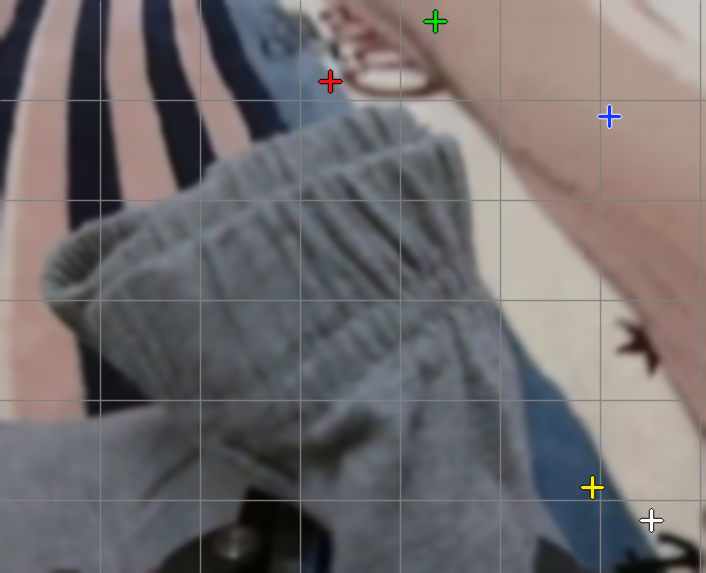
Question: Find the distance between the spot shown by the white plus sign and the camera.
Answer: 24.0 cm

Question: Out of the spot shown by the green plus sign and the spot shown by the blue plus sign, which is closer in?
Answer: The spot shown by the blue plus sign

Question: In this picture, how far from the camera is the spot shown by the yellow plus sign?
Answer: 24.9 cm

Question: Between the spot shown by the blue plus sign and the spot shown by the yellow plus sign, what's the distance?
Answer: 30.8 cm

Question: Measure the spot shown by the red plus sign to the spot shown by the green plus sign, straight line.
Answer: 14.1 cm

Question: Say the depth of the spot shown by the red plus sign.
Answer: 48.4 cm

